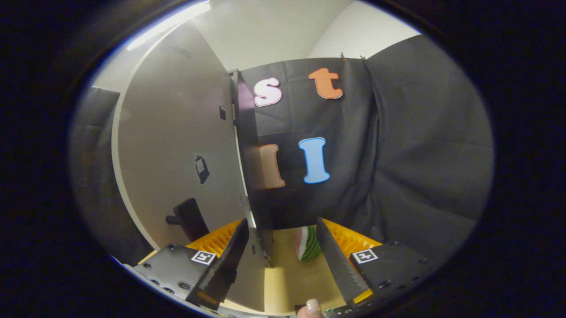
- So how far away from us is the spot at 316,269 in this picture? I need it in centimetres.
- 49.2 centimetres.
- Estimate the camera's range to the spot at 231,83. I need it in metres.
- 0.375 metres.
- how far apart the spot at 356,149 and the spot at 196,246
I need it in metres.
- 0.904 metres.
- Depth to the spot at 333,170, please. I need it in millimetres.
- 865 millimetres.
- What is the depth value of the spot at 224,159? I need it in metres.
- 0.332 metres.
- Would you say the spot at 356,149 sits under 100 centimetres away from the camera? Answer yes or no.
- Yes.
